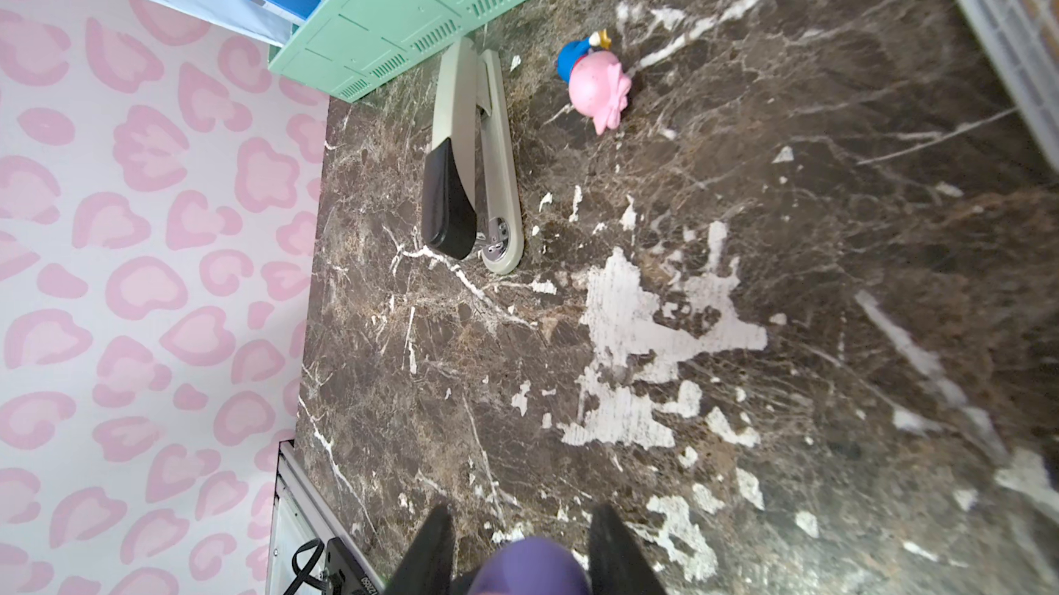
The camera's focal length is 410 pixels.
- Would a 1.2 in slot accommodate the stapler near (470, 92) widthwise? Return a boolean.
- false
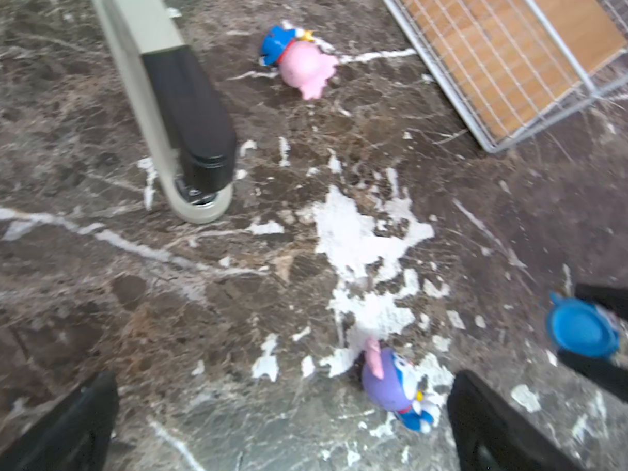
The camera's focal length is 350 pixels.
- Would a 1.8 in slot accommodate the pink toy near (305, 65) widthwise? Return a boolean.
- true
